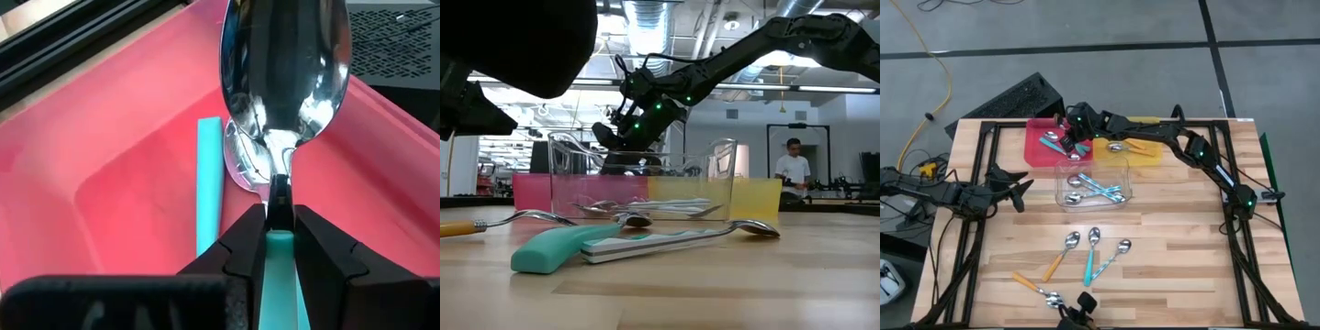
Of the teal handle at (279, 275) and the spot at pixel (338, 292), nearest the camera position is the spot at pixel (338, 292).
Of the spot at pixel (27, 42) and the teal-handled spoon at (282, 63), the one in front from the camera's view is the teal-handled spoon at (282, 63).
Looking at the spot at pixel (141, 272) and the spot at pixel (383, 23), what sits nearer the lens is the spot at pixel (141, 272).
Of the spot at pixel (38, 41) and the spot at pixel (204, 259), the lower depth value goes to the spot at pixel (204, 259).
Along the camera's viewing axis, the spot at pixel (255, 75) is 10 cm out.
